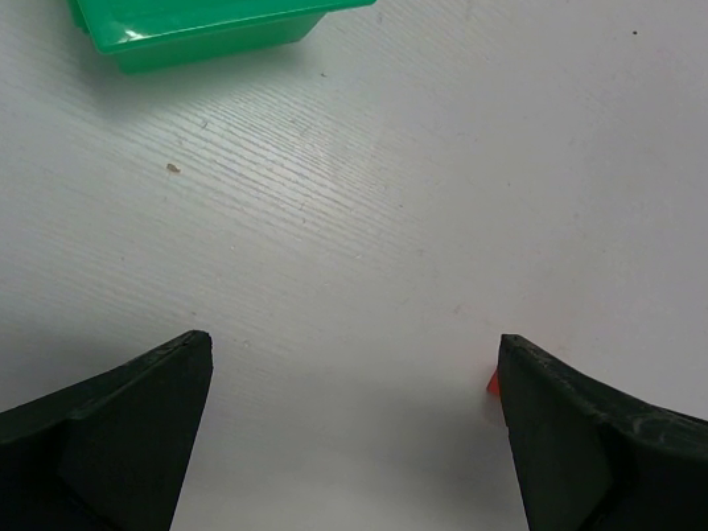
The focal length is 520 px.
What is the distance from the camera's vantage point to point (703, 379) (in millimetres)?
457

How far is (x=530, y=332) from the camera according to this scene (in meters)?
0.379

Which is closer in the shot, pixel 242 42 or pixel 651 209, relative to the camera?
pixel 242 42

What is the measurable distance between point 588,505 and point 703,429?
0.022 meters

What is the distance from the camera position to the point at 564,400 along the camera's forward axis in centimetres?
9.5

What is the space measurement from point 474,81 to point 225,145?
17.0 centimetres

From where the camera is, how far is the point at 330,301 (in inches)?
12.61

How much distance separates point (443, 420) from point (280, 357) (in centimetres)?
12.7

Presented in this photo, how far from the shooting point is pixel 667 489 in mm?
62

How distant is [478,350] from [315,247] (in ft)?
0.464

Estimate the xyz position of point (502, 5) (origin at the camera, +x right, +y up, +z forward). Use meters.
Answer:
(0.100, 0.174, 0.349)

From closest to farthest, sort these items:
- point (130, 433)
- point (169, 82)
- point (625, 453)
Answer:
point (625, 453), point (130, 433), point (169, 82)

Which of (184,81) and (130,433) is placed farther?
(184,81)

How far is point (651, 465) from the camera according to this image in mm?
65

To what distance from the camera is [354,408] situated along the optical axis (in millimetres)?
332

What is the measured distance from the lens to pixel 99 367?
276mm

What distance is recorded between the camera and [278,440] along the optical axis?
0.315m

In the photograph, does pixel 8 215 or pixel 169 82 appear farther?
pixel 169 82

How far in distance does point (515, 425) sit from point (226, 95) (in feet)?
0.778

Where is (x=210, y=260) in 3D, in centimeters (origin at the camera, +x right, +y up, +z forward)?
(-8.0, 0.2, 29.3)

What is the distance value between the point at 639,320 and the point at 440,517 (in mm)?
229

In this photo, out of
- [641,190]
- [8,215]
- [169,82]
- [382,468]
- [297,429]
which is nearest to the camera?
[8,215]

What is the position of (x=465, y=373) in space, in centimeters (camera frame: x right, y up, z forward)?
(7.9, -7.6, 36.1)
